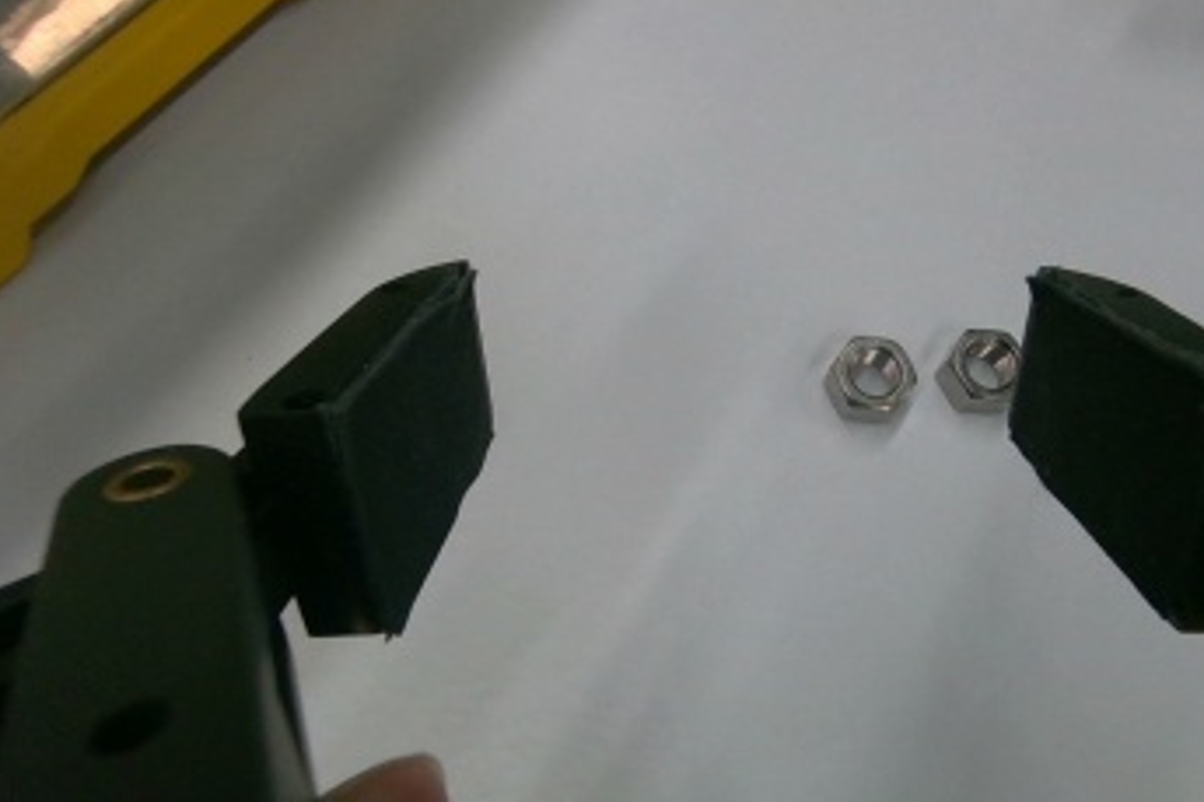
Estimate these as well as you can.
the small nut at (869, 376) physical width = 1.0 in
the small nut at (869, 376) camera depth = 8.3 in
